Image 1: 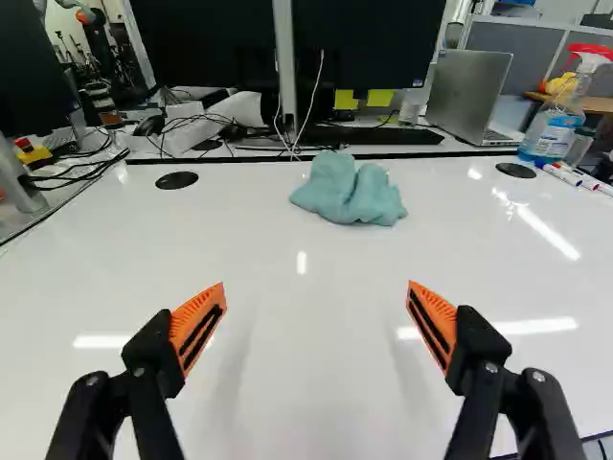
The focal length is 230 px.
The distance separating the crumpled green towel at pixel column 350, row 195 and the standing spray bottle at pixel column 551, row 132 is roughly 576 millimetres.
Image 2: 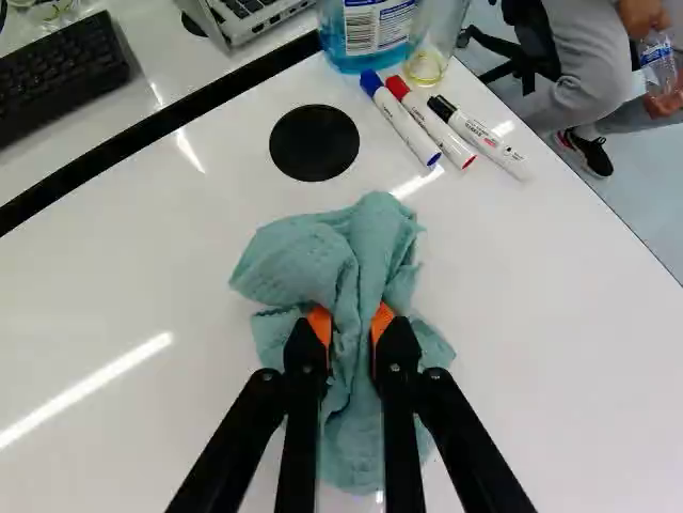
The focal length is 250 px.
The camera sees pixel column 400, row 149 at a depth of 254 millimetres.
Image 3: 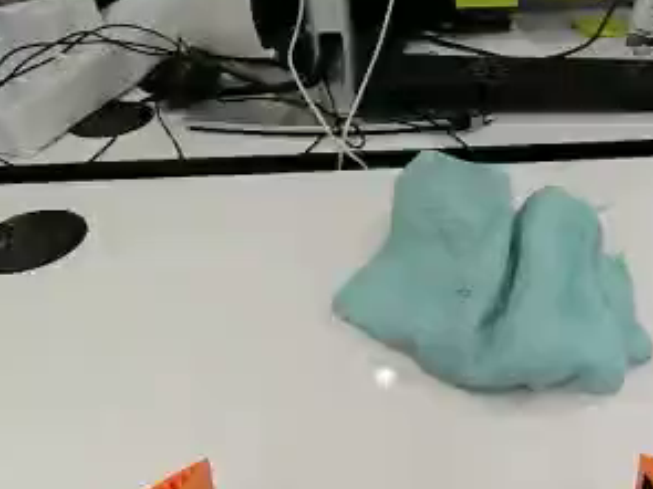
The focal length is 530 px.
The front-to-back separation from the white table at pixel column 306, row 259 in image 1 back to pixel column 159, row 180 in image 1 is 170 millimetres.
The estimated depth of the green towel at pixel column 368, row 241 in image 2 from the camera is 136 millimetres.
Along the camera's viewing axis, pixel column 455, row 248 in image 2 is 229 millimetres out.
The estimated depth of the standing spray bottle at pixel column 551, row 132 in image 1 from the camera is 558 millimetres.
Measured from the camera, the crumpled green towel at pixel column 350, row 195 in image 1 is 428 millimetres away.
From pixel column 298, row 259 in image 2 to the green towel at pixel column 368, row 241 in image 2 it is 38 millimetres.
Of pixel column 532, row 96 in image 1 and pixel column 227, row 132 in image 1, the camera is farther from pixel column 532, row 96 in image 1.
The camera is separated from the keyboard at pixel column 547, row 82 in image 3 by 615 millimetres.
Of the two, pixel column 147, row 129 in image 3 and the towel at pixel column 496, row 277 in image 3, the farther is pixel column 147, row 129 in image 3.
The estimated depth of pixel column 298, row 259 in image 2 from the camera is 127 millimetres.
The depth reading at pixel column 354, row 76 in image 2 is 275 millimetres.
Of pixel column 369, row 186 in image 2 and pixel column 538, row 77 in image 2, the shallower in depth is pixel column 369, row 186 in image 2.
